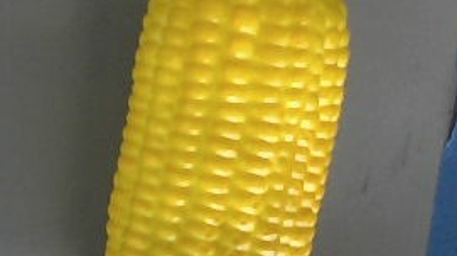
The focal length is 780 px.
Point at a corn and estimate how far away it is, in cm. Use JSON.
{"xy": [240, 68], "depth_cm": 17.1}
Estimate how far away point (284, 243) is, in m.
0.176
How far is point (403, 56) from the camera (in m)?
0.220
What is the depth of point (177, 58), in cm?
17.5
